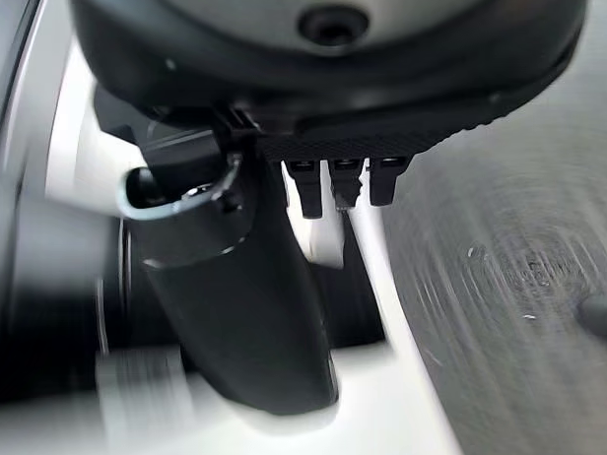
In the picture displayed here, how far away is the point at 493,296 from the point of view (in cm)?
52.3

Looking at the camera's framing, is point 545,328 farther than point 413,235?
No

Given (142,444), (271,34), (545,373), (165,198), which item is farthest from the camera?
(545,373)

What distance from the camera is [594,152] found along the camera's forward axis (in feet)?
1.599

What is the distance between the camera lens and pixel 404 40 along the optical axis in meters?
0.042

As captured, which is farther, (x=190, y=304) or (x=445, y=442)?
(x=445, y=442)

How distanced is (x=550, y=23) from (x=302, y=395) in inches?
3.81

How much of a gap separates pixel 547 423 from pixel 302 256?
23.09 inches

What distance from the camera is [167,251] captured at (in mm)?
61

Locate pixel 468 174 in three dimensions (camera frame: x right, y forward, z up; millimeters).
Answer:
(330, 598, 105)

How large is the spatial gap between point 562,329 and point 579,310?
0.039 m

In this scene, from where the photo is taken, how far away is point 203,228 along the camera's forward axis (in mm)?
59

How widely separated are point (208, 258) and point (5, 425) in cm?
20.4

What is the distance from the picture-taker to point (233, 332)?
73 millimetres

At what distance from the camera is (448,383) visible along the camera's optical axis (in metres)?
0.528

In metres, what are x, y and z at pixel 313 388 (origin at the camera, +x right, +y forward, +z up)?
(0.003, 0.088, -0.049)

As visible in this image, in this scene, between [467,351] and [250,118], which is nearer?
[250,118]

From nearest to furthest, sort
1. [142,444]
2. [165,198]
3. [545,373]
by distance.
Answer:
[165,198]
[142,444]
[545,373]

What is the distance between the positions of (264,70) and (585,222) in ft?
2.060

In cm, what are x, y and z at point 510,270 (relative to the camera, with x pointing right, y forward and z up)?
(36.4, 52.0, -7.6)

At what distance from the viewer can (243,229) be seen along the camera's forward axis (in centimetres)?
6.3

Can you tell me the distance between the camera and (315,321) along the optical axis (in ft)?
0.280
